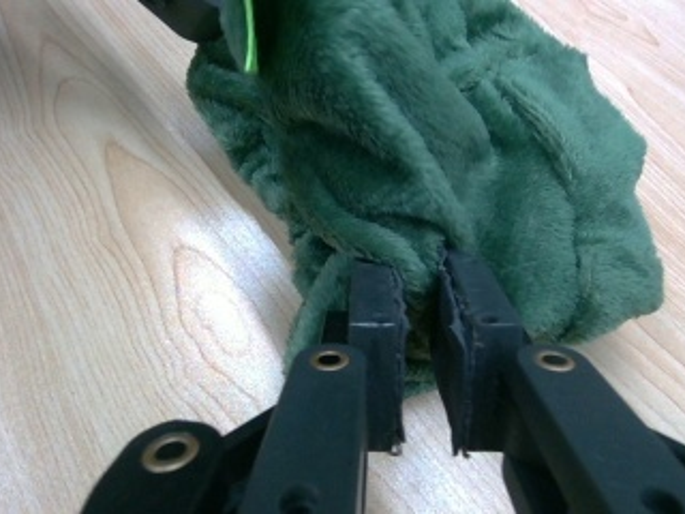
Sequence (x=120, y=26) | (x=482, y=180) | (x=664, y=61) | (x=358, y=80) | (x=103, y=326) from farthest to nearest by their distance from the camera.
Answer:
(x=664, y=61) → (x=120, y=26) → (x=103, y=326) → (x=482, y=180) → (x=358, y=80)

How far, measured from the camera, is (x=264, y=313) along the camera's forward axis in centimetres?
15.3

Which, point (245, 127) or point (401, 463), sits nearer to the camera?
point (401, 463)

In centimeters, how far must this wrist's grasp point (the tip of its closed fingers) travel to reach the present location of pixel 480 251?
1.8

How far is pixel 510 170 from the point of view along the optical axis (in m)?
0.118

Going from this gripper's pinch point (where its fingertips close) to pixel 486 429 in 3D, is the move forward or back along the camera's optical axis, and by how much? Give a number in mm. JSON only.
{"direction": "back", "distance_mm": 36}

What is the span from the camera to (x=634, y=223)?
116mm

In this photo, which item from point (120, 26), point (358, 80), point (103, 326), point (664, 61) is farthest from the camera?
point (664, 61)

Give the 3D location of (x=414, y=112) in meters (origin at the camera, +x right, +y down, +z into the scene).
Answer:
(0.015, -0.031, 0.097)

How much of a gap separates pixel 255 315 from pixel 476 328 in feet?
0.306

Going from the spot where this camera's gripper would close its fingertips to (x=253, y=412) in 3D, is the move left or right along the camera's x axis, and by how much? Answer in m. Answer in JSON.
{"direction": "left", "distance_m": 0.042}

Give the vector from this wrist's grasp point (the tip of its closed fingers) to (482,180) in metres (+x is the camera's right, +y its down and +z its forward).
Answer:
(0.018, -0.025, 0.003)

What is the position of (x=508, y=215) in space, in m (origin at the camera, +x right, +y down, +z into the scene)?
(0.041, -0.010, 0.112)

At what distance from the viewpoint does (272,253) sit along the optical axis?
165 mm

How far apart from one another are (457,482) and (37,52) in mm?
237

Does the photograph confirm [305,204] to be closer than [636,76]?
Yes

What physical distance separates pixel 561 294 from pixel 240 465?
8.0cm

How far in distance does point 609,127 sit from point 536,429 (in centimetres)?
9.8

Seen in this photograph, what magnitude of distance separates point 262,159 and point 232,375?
0.072m

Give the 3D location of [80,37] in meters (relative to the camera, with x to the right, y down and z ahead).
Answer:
(-0.117, -0.098, 0.216)

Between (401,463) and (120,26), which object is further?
(120,26)

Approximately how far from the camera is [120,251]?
0.161 m

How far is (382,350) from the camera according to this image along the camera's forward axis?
7.6cm

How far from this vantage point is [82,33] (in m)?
0.218

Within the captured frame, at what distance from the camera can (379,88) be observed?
0.095 m

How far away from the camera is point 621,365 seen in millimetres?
151

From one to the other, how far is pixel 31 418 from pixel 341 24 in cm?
13.0
